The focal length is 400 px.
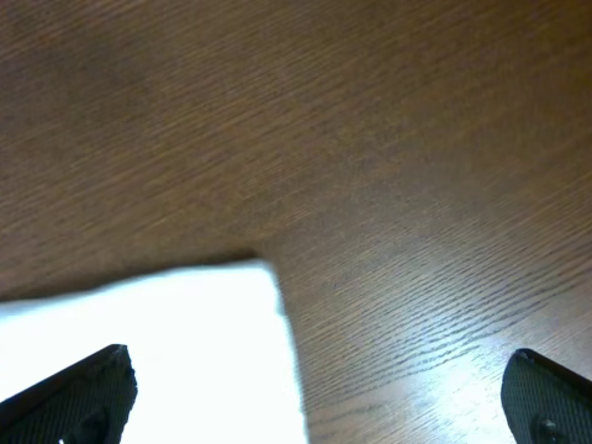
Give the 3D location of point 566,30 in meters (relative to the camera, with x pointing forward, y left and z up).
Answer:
(0.245, -0.174, 0.123)

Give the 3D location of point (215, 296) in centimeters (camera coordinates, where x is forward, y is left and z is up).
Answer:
(23.3, 4.6, -4.3)

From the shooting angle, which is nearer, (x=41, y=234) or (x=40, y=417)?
(x=40, y=417)

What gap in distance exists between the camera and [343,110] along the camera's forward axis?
0.232 meters

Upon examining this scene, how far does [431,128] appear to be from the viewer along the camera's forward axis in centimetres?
23.9

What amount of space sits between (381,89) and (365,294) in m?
0.124

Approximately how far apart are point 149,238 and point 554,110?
26.3 centimetres

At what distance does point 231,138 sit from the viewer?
22.6 cm

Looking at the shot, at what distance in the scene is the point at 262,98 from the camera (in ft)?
0.741

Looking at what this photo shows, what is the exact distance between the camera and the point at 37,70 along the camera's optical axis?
211 mm

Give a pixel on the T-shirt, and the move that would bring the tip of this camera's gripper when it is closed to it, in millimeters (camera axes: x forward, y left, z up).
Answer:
(174, 333), offset (138, 74, -29)

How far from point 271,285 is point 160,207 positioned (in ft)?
0.250

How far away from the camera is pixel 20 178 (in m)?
0.215

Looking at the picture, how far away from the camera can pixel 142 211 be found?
0.224 m

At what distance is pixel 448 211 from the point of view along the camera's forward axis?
9.70 inches

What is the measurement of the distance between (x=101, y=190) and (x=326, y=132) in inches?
5.02

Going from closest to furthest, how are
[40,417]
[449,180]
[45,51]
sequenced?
[40,417] < [45,51] < [449,180]
